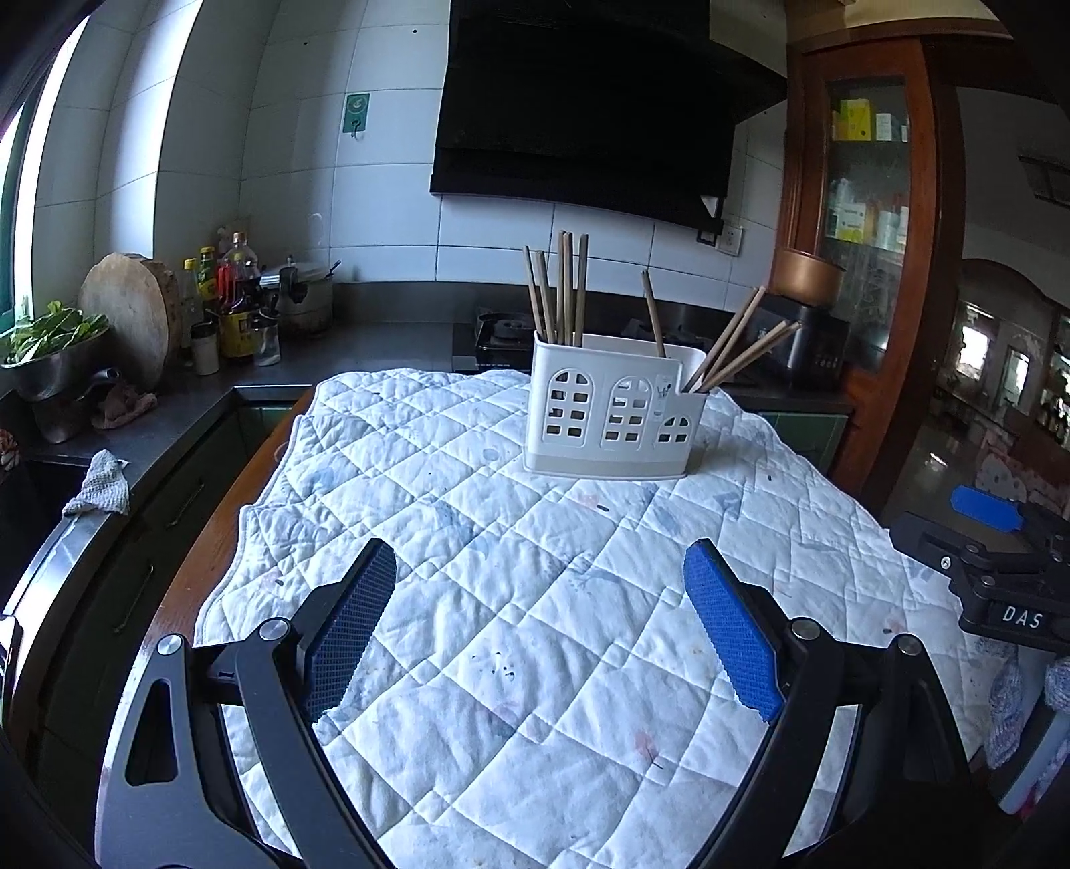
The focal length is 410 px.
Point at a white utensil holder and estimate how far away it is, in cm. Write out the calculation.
Location: (610, 412)
Endpoints: (609, 478), (623, 338)
Size in pixels = √((623 − 609)² + (478 − 338)²) = 141 px
Real size ≈ 15.4 cm
Distance = focal length × real size / size in pixels = 410 × 15.4 / 141 = 44.8 cm
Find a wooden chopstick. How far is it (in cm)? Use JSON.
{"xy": [782, 330], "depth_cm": 34.1}
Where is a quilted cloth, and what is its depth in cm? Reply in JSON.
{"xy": [540, 704], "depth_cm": 20.7}
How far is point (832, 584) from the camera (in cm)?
30.4
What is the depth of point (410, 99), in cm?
83.9
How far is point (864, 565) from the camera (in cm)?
32.5
